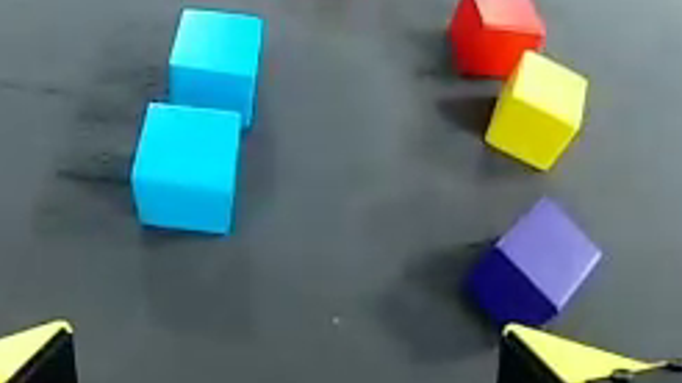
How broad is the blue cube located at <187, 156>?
0.031 meters
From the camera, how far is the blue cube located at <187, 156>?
0.175 meters
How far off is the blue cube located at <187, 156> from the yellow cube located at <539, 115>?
0.131 meters
